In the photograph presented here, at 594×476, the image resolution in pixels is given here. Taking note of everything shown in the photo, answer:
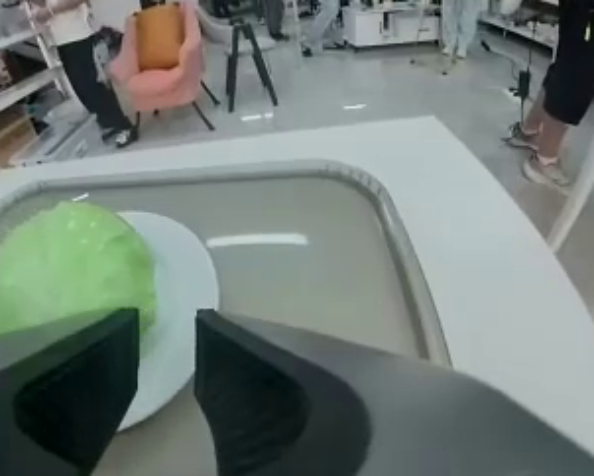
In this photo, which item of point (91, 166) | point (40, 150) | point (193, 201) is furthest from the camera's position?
point (40, 150)

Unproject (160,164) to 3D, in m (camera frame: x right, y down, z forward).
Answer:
(-0.131, -0.071, 0.265)

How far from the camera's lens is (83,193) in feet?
0.77

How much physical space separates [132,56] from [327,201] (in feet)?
7.11

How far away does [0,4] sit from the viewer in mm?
941

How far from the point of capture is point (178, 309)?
165mm

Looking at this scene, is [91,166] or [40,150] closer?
[91,166]

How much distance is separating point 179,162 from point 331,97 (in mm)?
2165

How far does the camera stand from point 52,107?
214.0 centimetres

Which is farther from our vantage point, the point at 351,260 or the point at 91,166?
the point at 91,166

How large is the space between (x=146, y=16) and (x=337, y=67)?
1.79m

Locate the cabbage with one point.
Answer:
(63, 266)

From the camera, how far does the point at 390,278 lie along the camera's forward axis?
183 mm

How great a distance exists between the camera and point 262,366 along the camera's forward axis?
0.285 ft

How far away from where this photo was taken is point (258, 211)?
0.22m

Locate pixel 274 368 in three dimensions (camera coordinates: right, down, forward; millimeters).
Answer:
(-4, 36, 85)

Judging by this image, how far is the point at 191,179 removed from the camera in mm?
247

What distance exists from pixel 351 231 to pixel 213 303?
9.9cm
